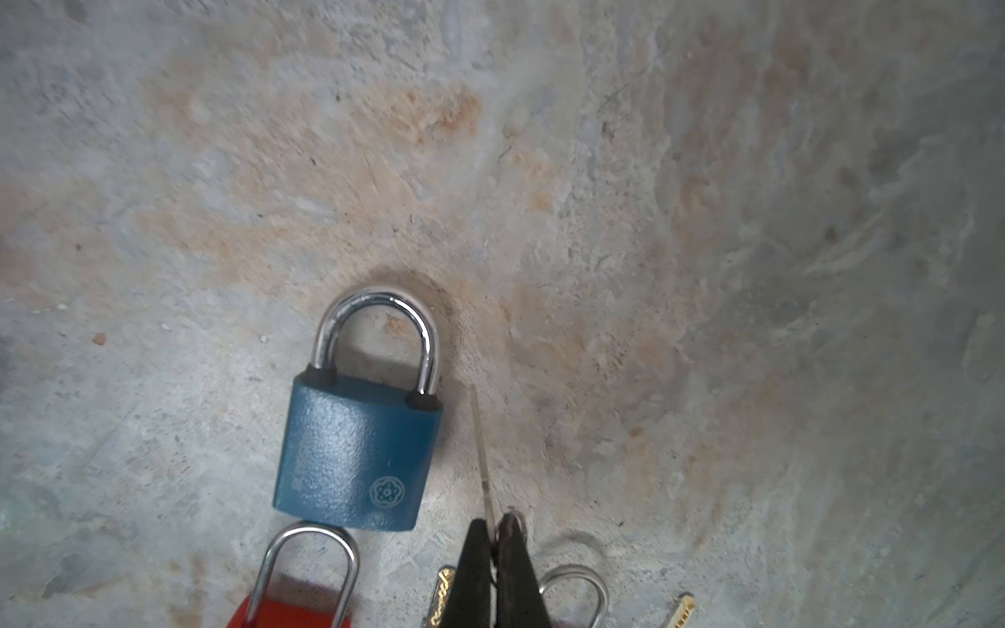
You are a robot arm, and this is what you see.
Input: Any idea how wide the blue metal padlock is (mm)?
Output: roughly 43 millimetres
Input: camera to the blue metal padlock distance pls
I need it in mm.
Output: 103 millimetres or so.
